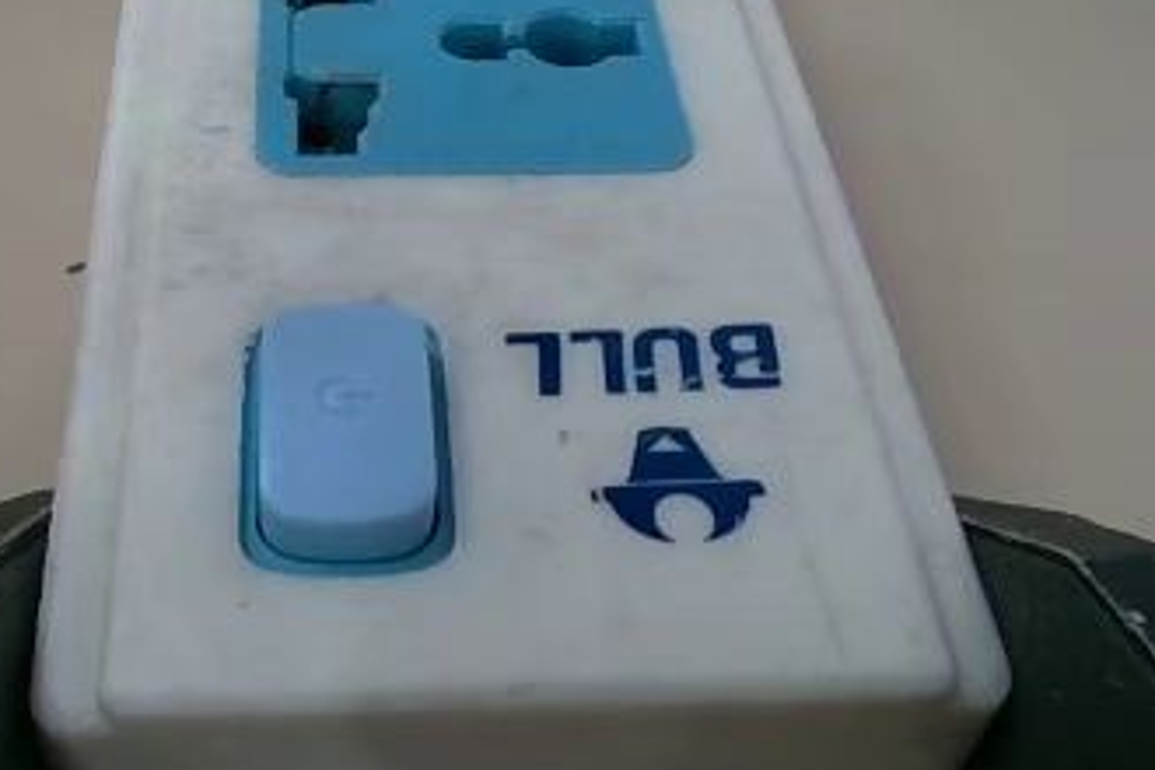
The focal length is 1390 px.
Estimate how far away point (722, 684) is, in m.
0.073
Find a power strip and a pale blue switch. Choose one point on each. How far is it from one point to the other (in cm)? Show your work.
Power strip: pixel (509, 544), depth ≈ 7.8 cm
Pale blue switch: pixel (344, 456), depth ≈ 7.8 cm
Gap across the image ≈ 1.1 cm
Depth gap = 7.8 − 7.8 = 0.0 cm
Distance = √(gap across the image² + depth gap²) = √(1.1² + 0.0²) = 1.1 cm
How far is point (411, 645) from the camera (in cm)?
7.4
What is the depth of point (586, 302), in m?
0.089
